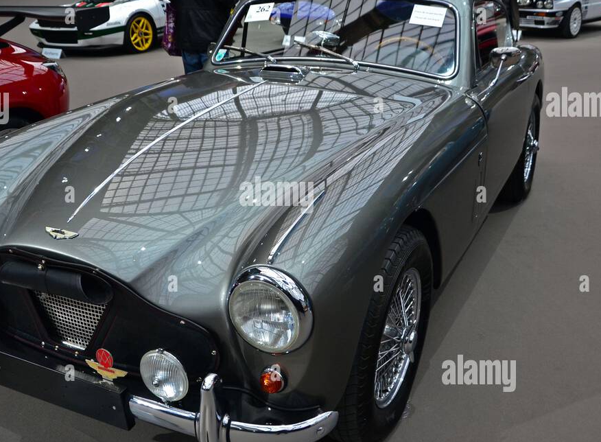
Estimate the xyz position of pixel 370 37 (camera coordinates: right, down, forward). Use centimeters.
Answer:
(36, -95, 343)

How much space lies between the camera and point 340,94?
10.1 feet

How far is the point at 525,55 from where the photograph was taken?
14.7 feet

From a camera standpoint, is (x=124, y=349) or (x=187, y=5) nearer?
(x=124, y=349)

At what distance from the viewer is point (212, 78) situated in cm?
354

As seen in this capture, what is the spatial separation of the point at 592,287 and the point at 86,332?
273 cm

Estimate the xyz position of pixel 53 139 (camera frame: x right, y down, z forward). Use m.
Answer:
(-1.09, -0.36, 2.87)

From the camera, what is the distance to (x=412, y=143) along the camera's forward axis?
256 centimetres

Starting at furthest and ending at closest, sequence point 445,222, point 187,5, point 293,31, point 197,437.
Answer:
1. point 187,5
2. point 293,31
3. point 445,222
4. point 197,437

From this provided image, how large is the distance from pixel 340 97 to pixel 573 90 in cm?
643

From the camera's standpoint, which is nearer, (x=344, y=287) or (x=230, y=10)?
(x=344, y=287)

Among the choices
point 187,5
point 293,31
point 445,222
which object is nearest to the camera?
point 445,222

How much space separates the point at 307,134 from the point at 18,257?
3.94 ft

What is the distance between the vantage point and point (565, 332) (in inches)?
125

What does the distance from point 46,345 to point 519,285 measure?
2485 millimetres

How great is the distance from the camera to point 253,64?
363 centimetres

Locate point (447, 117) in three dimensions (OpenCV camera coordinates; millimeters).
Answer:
(632, -444, 2865)

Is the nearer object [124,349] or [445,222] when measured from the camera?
[124,349]

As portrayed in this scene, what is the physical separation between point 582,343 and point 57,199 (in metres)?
2.38

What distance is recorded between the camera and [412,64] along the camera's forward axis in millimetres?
3317

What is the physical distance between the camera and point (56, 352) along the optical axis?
7.06 feet

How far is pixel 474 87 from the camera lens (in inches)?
128

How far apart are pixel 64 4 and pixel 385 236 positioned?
1888cm
